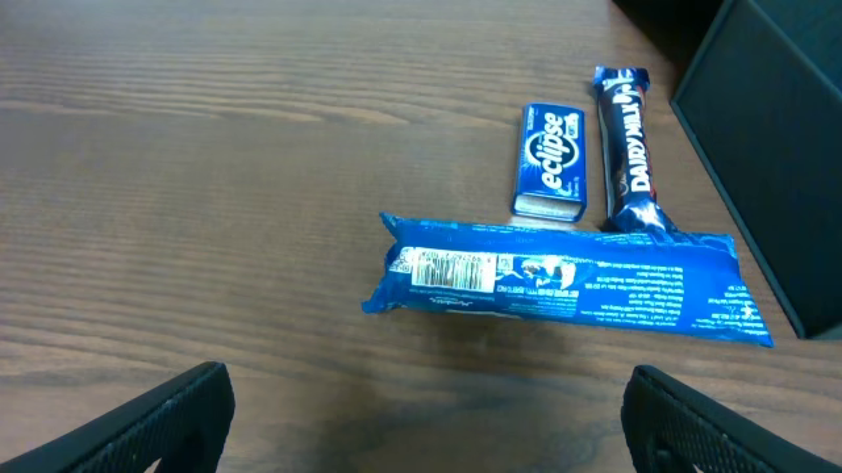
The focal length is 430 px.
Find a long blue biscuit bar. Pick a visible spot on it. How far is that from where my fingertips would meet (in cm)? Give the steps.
Where the fingertips would meet: at (419, 387), depth ≈ 9.5 cm
Long blue biscuit bar: at (645, 281), depth ≈ 18.3 cm
Forward = object depth - fingertip depth = 18.3 - 9.5 = 8.8 cm
Right of the fingertips ≈ 9.6 cm
Down from the fingertips ≈ -1.4 cm
Total distance = √(forward² + right² + down²) = √(8.8² + 9.6² + (-1.4)²) = 13.1 cm
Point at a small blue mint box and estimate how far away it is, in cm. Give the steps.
Position in the image: (550, 185)
Edge pixels: (520, 157), (584, 165)
Apparent size = √((584 - 520)² + (165 - 157)²) = 64 px
True size ≈ 3.6 cm
Distance = focal length · true size / apparent size = 430 · 3.6 / 64 = 24.2 cm
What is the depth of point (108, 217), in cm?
25.8
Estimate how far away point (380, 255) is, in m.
0.24
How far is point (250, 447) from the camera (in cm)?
18.4
